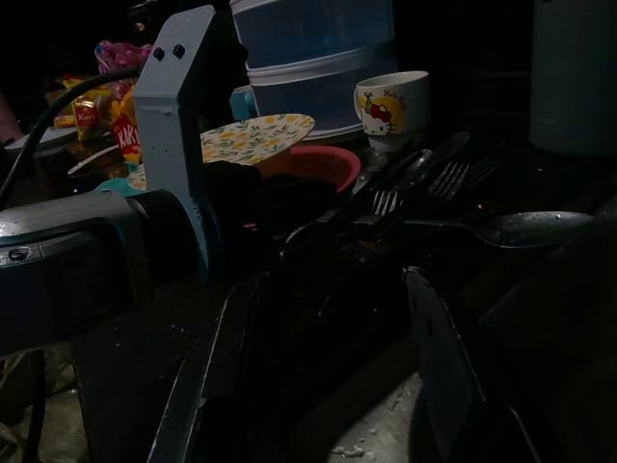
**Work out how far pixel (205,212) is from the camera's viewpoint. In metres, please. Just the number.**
0.185

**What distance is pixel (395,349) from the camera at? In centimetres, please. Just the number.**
21.9

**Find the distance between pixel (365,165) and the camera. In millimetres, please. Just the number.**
406

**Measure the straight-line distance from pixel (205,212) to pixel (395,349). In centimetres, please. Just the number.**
12.9

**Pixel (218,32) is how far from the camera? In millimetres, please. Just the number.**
172

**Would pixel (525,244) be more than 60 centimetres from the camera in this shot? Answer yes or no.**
no

